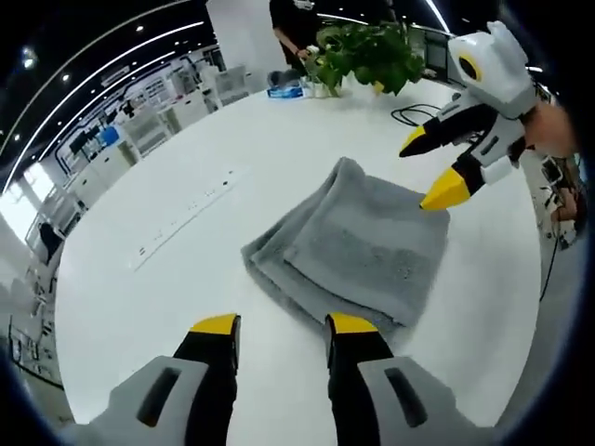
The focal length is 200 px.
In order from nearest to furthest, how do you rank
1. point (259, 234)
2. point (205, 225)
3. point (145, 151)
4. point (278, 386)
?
point (278, 386) < point (259, 234) < point (205, 225) < point (145, 151)

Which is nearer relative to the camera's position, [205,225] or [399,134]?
[205,225]

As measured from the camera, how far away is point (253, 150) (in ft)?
1.353

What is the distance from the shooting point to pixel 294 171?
0.333 metres

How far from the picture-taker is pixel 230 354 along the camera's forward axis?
2.60 inches

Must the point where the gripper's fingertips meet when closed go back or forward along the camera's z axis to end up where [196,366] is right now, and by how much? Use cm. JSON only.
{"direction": "back", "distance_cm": 7.3}

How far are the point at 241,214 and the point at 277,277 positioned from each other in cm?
12.6

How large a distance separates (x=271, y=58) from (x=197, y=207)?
2907 millimetres

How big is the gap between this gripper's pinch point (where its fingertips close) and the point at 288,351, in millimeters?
80

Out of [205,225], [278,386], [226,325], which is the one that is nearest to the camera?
[226,325]

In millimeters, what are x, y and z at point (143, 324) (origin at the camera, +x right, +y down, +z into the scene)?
(-209, 139, 193)

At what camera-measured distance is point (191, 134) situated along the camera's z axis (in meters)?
0.613

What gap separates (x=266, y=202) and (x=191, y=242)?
0.428 ft

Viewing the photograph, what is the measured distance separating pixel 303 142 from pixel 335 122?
0.437 feet

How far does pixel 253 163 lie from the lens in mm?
374

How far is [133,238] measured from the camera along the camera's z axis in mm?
309

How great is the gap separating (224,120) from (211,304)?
656mm

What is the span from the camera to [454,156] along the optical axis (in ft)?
0.996

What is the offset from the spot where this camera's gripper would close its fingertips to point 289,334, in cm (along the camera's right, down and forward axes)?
(0.1, 5.5, 5.0)

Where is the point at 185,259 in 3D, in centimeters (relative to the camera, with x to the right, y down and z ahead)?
(-15.3, 4.8, 25.3)

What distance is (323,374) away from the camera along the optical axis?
14.3cm

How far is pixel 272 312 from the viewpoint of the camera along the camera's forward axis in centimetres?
19.1

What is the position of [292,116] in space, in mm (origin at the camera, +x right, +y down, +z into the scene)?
(2, -319, 510)

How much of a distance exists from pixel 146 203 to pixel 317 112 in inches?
20.56

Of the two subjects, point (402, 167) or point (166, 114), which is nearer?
point (402, 167)

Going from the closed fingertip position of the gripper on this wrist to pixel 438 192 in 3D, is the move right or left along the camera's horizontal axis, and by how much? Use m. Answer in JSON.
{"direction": "right", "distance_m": 0.129}

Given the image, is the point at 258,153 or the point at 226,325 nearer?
the point at 226,325
